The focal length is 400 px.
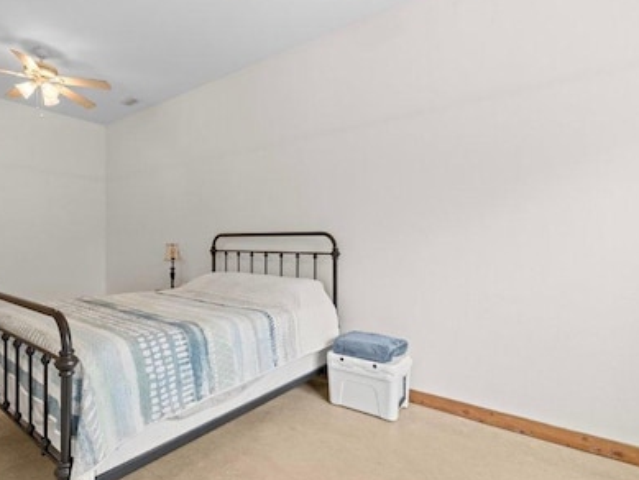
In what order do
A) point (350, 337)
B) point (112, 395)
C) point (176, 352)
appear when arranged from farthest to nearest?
1. point (350, 337)
2. point (176, 352)
3. point (112, 395)

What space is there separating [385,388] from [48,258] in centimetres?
476

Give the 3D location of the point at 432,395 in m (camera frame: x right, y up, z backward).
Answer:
(0.81, -1.16, -3.12)

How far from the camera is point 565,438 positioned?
266cm

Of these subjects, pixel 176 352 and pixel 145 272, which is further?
pixel 145 272

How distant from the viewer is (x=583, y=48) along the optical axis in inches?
104

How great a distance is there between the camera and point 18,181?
4731 millimetres

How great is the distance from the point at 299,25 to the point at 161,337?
2770 millimetres

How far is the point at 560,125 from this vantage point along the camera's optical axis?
106 inches

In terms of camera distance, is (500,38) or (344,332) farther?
(344,332)

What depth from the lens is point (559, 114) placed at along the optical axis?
2708 millimetres

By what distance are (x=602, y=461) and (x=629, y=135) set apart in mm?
1847

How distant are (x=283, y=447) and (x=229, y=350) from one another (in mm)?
679

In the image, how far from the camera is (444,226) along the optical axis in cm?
306

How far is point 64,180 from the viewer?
525cm

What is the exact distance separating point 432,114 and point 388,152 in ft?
1.34

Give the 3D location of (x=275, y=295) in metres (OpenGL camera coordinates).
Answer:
(-0.38, -0.44, -3.15)

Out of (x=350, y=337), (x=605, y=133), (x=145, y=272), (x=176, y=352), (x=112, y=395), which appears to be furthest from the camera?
(x=145, y=272)

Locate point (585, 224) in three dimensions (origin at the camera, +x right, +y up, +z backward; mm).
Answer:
(1541, 88, -2634)

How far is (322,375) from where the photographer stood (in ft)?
11.7

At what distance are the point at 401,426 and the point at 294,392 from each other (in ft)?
2.98

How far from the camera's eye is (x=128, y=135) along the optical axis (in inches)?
212

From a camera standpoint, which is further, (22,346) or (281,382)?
(281,382)
